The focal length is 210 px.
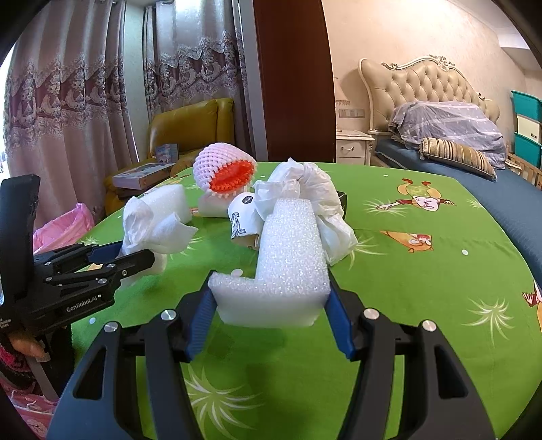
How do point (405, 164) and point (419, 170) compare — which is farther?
point (405, 164)

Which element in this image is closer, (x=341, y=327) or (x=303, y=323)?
(x=341, y=327)

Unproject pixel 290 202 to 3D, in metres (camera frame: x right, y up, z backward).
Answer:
(0.015, 0.015, -0.159)

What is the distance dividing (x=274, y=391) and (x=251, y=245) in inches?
5.90

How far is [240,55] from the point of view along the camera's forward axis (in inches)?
52.34

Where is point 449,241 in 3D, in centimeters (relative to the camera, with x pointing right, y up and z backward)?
(23.0, -2.4, -19.6)

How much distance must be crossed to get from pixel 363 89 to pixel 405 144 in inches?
27.35

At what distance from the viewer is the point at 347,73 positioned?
4.714 ft

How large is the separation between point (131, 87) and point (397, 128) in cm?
235.3

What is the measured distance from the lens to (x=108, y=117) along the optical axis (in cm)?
116.2

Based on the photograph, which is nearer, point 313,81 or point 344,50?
point 313,81

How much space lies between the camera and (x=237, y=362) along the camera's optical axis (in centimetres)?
12.5

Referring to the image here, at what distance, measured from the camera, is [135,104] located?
1412 mm

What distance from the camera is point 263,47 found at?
58.3 cm

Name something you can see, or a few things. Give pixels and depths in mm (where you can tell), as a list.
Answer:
- white plastic bag [305, 193]: 187 mm
- bed [457, 142]
- printed paper cup [242, 223]: 214 mm
- pink trash bag [64, 226]

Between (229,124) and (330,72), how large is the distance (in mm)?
1122

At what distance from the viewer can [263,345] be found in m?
0.137

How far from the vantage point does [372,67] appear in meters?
1.295
